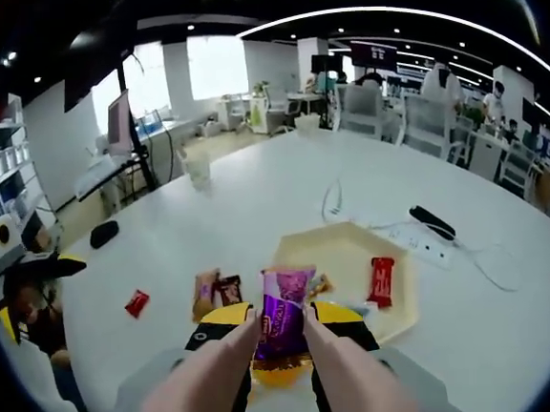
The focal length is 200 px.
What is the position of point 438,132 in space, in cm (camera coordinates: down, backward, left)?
(-59.0, -111.4, -127.2)

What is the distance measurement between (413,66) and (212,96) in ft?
19.599

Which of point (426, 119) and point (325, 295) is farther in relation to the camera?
point (426, 119)

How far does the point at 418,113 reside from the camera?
3.887 ft

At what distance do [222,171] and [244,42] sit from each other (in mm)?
5661

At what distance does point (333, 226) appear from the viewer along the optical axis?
12.26 inches

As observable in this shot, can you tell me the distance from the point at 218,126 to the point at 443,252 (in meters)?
4.768

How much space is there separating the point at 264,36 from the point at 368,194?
626.5cm

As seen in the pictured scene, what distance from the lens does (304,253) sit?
30.2 centimetres

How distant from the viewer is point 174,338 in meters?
0.200

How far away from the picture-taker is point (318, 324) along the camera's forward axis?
81mm

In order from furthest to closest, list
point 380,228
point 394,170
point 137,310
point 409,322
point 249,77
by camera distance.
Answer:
point 249,77 → point 394,170 → point 380,228 → point 137,310 → point 409,322

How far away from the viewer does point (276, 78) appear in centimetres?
523.8

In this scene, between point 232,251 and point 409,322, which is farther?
point 232,251

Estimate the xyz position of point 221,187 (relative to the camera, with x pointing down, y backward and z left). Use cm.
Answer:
(-5.0, -52.5, 14.4)

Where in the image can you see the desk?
[269,193]

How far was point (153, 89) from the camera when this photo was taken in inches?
129.30

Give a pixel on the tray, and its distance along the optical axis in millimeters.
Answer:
(340,264), 280 millimeters

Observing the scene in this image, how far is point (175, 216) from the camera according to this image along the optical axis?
432 mm
